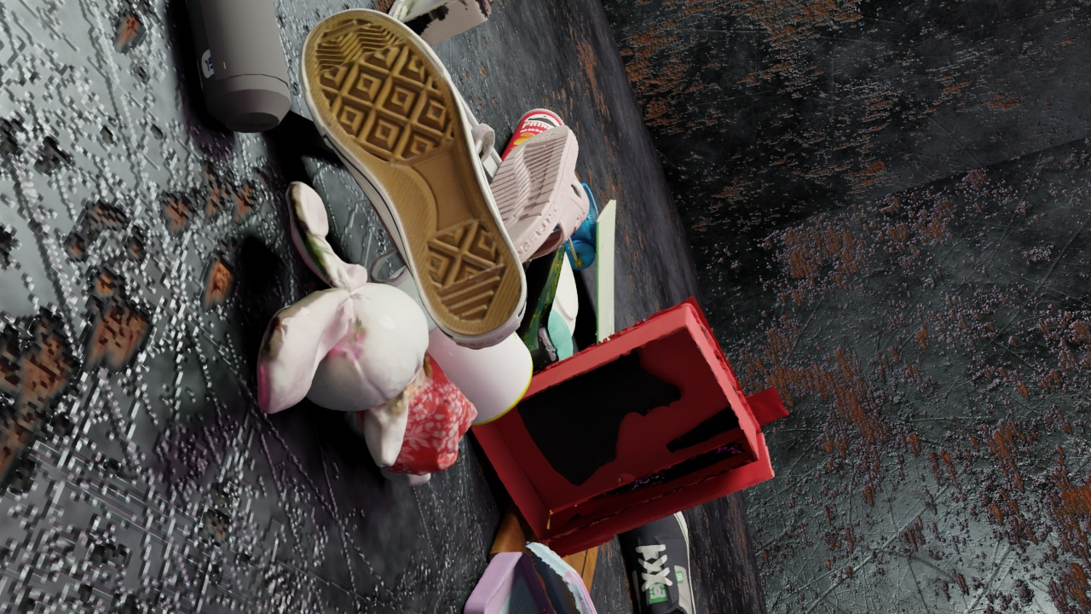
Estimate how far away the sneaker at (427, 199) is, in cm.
50.8
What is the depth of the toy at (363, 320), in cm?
44.9
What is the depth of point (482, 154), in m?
0.735
